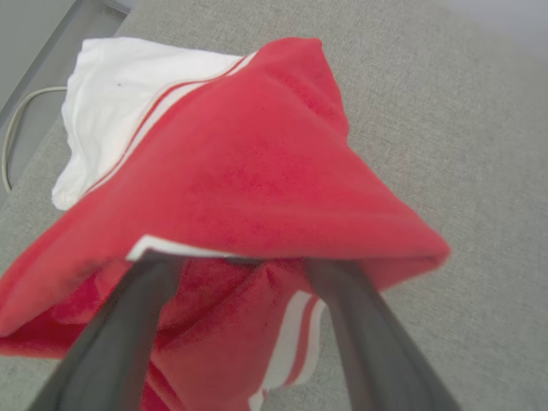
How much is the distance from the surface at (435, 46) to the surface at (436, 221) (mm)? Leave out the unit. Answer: 141
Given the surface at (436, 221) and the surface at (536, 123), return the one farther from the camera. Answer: surface at (536, 123)
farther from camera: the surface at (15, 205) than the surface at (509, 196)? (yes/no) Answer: no
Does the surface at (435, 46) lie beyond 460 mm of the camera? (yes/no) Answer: no
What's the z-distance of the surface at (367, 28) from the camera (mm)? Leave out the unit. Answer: 208
